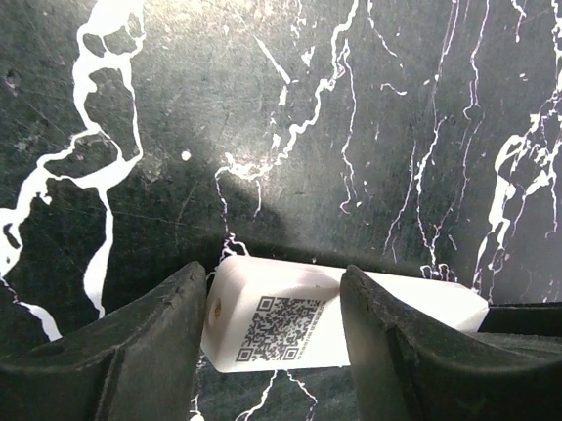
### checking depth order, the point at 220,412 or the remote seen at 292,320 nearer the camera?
remote seen at 292,320

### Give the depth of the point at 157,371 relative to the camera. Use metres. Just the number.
0.090

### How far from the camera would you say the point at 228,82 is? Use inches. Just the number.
5.2

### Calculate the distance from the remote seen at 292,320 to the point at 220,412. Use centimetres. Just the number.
6.8

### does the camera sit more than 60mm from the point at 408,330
yes

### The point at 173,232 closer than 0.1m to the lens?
no

